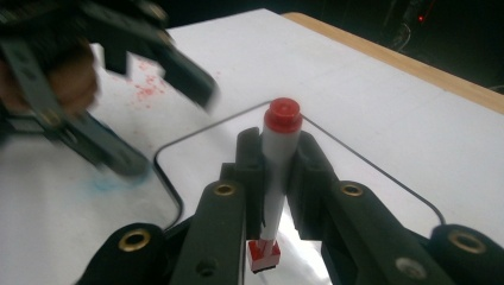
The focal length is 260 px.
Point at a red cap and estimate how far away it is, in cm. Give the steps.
Position in the image: (282, 115)
Endpoints: (282, 97), (282, 132)
Span in pixels = 132 − 97 = 35 px
Physical span ≈ 1.0 cm
Depth = focal length × physical span / span in pixels = 260 × 1.0 / 35 = 7.4 cm
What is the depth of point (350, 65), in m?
0.382
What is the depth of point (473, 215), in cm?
20.3
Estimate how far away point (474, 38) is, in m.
1.369
